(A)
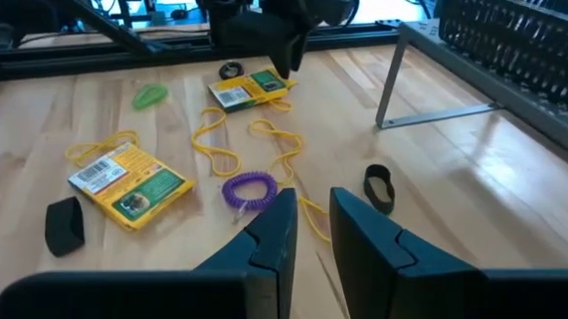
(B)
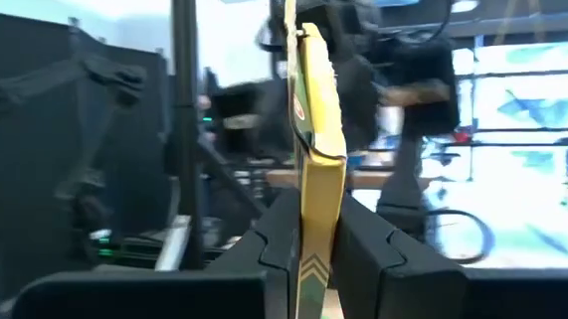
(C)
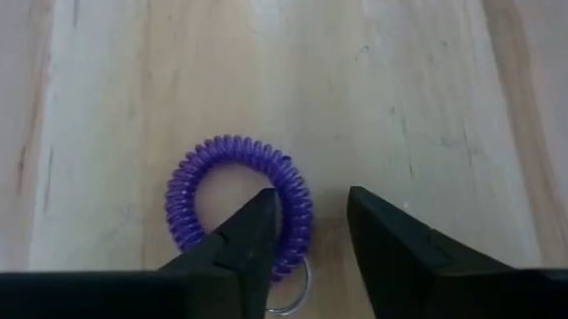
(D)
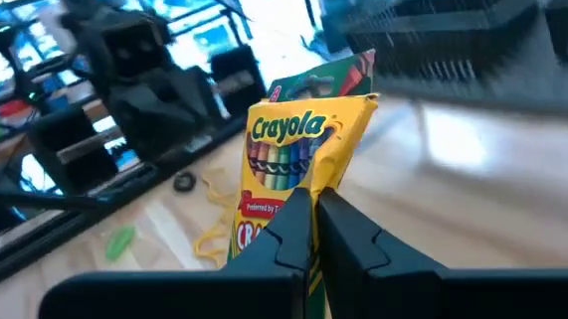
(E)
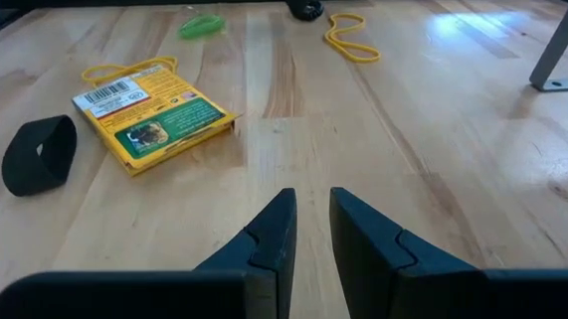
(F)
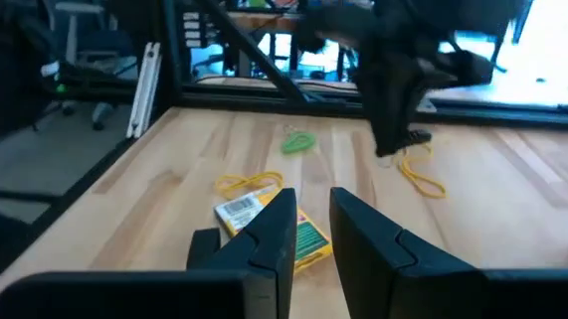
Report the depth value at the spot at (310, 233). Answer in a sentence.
That's 297 mm.
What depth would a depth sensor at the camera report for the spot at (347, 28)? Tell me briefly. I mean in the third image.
About 129 mm from the camera.
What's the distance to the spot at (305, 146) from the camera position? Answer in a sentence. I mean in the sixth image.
It's 446 mm away.
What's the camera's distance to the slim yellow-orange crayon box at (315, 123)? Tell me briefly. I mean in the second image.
Looks like 88 mm.
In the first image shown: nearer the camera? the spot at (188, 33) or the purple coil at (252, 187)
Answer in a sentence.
That's the purple coil at (252, 187).
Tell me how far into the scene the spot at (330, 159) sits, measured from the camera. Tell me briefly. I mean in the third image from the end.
104 mm, roughly.
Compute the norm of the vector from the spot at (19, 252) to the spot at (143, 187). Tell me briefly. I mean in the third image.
61 mm
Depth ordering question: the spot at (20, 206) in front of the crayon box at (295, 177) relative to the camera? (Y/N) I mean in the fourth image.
N.
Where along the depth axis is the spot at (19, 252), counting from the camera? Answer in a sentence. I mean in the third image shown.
That's 133 mm.
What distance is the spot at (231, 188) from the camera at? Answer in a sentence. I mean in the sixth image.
It's about 366 mm away.
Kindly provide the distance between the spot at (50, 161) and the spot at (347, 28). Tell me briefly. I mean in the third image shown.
Around 136 mm.
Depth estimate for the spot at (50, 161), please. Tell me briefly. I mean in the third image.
137 mm from the camera.
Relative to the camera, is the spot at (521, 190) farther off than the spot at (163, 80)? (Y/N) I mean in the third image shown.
N.
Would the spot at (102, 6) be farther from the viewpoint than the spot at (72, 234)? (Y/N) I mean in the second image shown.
Y.
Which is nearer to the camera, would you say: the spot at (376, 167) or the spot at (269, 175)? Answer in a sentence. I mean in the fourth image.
The spot at (269, 175) is in front.
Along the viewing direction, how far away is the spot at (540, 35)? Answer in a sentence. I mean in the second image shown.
I'd estimate 3166 mm.
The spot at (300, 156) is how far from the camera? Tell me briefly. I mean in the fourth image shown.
Estimated at 119 mm.
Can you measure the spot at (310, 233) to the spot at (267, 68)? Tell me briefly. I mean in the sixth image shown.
Close to 302 mm.
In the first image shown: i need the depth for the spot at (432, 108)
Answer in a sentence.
The camera is 465 mm from the spot at (432, 108).
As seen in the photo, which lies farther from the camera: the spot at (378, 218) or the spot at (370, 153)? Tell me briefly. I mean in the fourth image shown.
Looks like the spot at (370, 153).
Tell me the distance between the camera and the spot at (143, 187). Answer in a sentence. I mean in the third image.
The camera is 125 mm from the spot at (143, 187).
